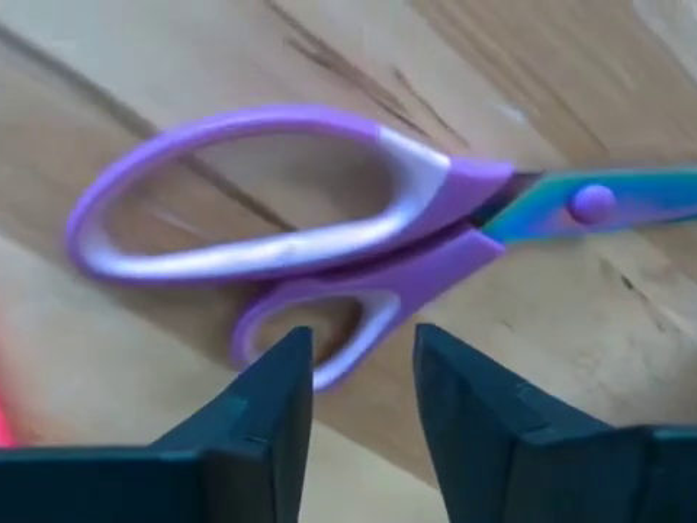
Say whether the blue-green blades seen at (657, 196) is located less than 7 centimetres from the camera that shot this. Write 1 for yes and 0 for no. 0
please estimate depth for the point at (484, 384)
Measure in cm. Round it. The camera is 7 centimetres from the point at (484, 384).
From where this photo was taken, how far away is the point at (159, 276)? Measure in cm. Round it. 11 centimetres from the camera.
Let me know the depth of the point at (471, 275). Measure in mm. Maybe 129 millimetres.
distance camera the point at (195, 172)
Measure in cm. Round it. 11 centimetres, roughly.
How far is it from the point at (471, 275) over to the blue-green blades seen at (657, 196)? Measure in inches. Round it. That's roughly 2 inches.
